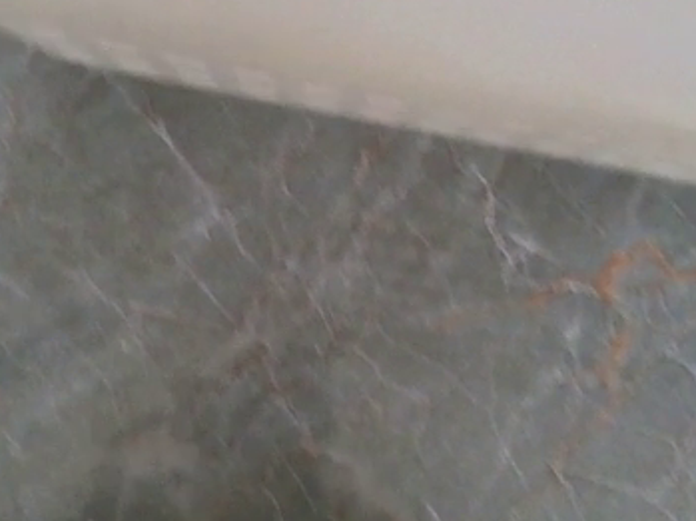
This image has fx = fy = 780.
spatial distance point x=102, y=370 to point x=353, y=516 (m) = 0.055
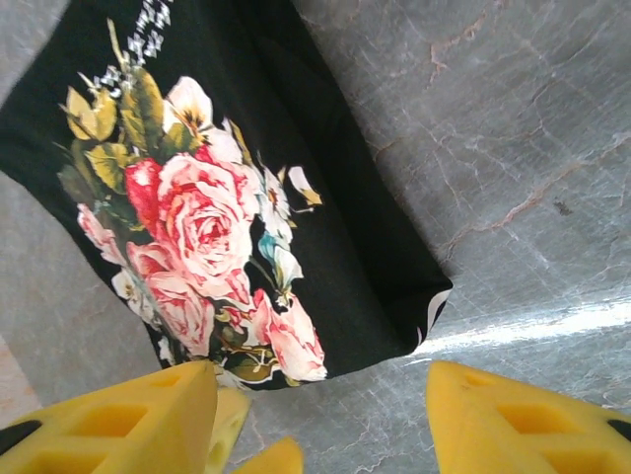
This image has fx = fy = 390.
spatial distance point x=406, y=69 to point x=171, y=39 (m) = 0.108
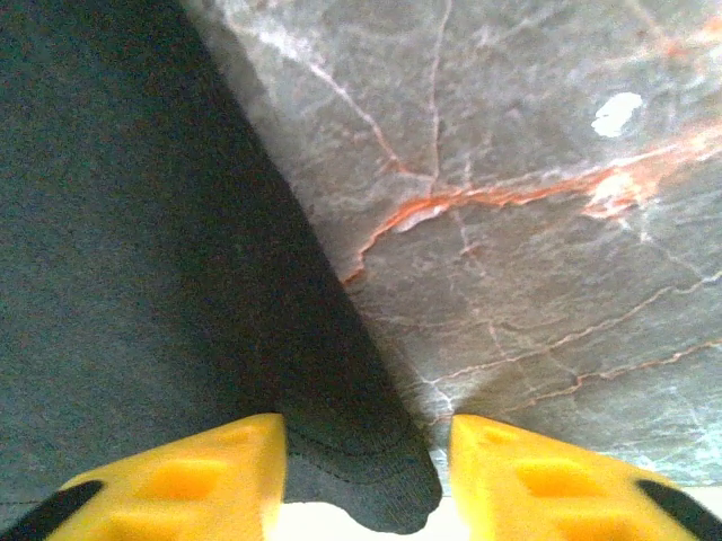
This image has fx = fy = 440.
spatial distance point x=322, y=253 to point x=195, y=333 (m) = 0.027
